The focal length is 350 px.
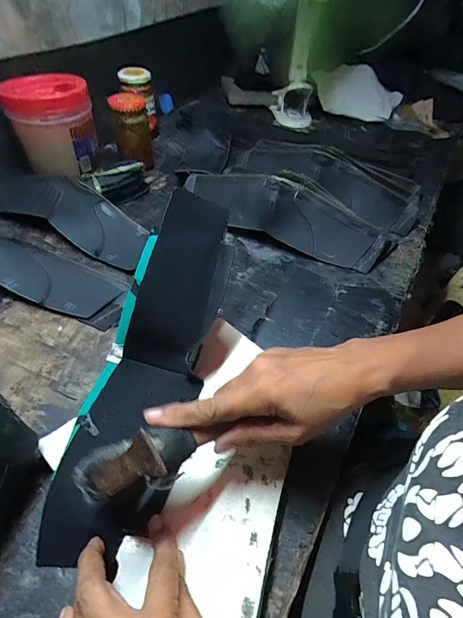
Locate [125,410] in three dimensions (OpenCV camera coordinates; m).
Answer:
(-0.096, 0.093, 0.317)

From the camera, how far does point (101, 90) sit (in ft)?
2.46

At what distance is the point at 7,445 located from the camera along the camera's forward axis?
262 mm

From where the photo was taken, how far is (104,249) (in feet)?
1.67

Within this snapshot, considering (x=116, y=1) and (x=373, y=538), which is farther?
(x=116, y=1)

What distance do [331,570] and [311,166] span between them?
55.1 cm

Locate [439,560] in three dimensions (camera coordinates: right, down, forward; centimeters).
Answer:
(10.0, 12.1, 15.7)

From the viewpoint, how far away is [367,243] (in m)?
0.51

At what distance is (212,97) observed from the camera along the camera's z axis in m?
0.88

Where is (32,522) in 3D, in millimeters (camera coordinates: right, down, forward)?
(-162, 175, 282)

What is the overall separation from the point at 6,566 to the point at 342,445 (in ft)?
0.96

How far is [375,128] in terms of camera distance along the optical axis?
83.3 centimetres

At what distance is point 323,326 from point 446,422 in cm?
23.6

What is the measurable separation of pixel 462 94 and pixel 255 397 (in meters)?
1.07

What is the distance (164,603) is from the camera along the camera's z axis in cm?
19.6

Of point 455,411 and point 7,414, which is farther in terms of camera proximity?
point 7,414

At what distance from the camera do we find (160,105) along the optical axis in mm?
811

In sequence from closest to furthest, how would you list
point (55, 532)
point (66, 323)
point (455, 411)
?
point (455, 411) < point (55, 532) < point (66, 323)

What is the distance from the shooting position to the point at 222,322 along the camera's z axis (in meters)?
0.41

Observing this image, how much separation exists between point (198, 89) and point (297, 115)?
0.792ft

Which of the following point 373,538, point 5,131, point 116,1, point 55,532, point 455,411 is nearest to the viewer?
point 455,411

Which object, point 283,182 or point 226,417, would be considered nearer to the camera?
point 226,417

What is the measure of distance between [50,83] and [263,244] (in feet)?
1.32
